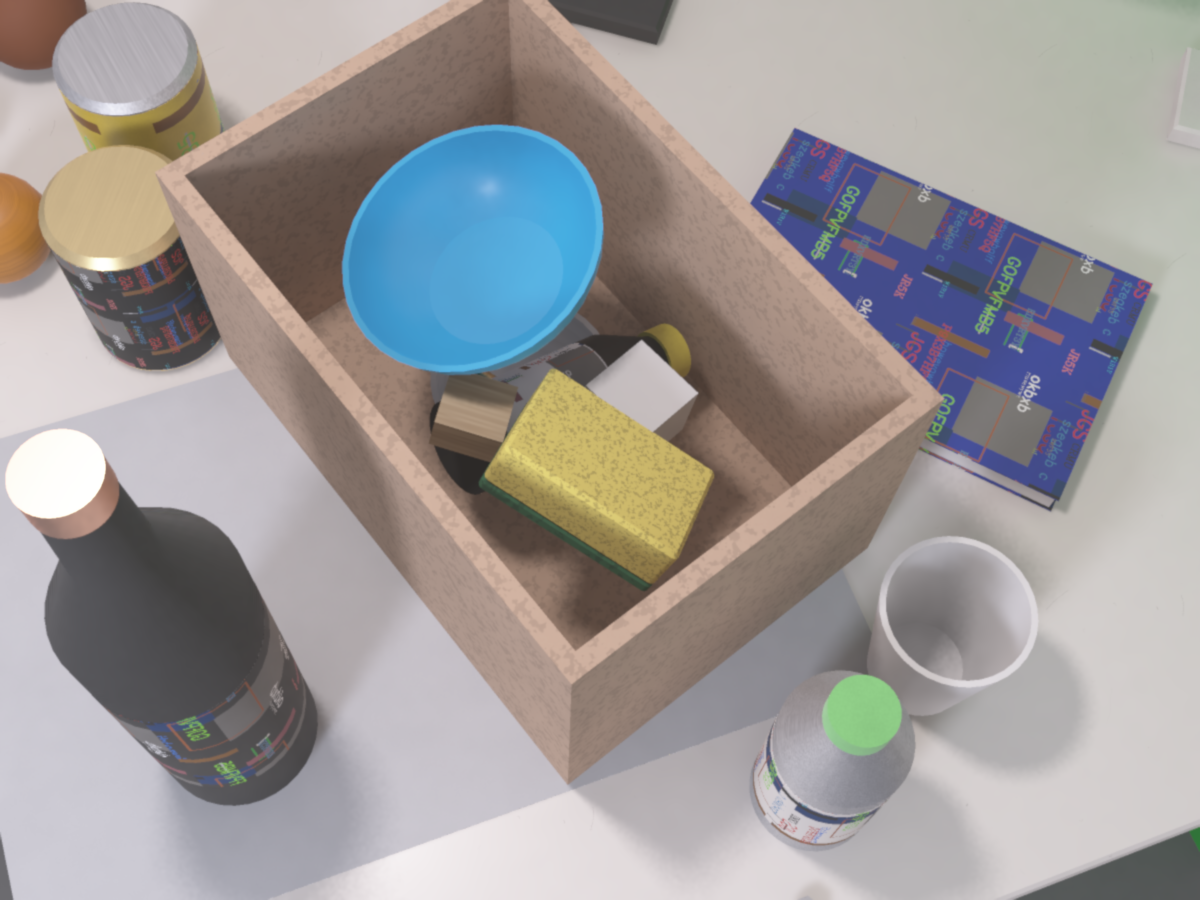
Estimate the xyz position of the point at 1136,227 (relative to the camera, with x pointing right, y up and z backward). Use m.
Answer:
(0.314, 0.130, -0.877)

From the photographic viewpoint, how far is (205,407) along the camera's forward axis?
80.8 cm

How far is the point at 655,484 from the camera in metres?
0.650

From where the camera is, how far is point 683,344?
76.6 centimetres

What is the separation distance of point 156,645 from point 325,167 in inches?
11.36

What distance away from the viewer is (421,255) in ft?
2.337

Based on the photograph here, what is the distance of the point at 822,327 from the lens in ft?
2.171

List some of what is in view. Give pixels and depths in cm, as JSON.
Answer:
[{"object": "cup", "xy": [950, 623], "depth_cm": 75.2}, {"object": "block", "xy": [473, 415], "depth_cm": 66.9}]

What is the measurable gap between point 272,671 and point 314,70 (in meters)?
0.433

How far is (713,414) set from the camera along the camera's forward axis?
2.664ft

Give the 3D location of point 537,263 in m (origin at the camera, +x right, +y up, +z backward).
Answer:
(-0.029, 0.087, -0.698)

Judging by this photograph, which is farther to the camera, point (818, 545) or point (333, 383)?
point (818, 545)

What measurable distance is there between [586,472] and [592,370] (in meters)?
0.104

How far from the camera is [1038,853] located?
72.0 centimetres

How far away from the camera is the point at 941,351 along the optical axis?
2.688 feet

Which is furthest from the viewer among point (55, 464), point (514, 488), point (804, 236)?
point (804, 236)

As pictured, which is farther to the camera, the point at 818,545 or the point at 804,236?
the point at 804,236

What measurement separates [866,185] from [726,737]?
33.3 centimetres
